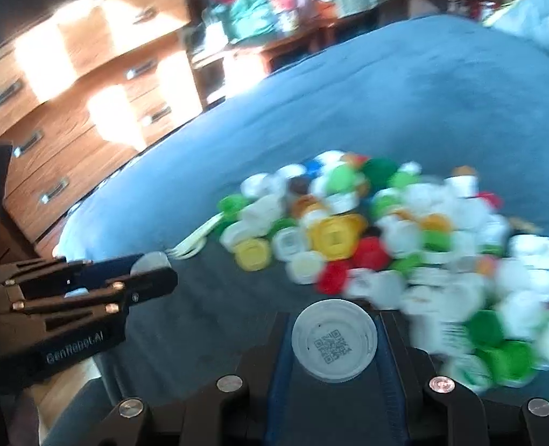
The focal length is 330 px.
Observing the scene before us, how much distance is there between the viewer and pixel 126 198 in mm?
419

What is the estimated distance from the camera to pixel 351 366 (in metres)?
0.099

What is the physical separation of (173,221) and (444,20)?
3.607 ft

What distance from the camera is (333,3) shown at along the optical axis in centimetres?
127.8

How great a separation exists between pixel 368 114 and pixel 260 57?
84.9 cm

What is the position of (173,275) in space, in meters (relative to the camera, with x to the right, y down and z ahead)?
(-0.068, 0.034, 0.214)

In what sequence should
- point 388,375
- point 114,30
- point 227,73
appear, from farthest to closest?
point 227,73 → point 114,30 → point 388,375

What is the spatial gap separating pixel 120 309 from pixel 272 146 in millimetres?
338

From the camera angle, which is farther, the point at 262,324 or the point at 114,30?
the point at 114,30

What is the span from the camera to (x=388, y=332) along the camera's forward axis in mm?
97

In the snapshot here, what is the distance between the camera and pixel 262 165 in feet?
1.359

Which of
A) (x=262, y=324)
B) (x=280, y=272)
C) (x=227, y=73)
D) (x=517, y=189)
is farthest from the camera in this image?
(x=227, y=73)

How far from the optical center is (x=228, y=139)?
1.570 ft

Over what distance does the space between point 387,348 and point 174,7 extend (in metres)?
1.077

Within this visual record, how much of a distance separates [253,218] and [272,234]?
23mm

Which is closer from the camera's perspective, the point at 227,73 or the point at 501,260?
the point at 501,260

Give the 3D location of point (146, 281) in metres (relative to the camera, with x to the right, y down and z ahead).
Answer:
(-0.078, 0.034, 0.189)

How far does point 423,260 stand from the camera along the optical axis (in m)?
0.251

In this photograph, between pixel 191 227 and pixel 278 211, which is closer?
pixel 278 211

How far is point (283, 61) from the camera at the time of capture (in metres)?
1.291

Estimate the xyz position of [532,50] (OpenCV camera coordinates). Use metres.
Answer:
(0.762, -0.558, 0.685)

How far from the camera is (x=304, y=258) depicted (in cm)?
28.6

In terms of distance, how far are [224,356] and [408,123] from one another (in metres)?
0.398
